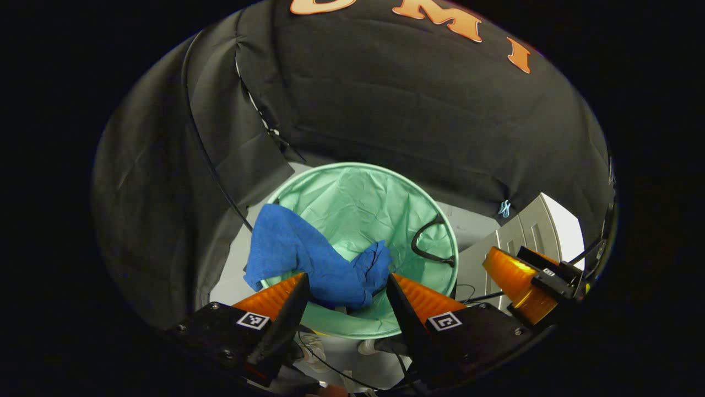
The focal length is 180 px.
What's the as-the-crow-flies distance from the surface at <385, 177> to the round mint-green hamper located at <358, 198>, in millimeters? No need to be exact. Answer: ~97 mm
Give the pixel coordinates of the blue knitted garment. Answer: <309, 259>
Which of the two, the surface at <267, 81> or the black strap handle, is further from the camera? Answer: the surface at <267, 81>
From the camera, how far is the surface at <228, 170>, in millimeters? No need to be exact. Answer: ~674 mm
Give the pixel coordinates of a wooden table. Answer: no wooden table visible
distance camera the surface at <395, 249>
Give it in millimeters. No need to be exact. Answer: ~450 mm
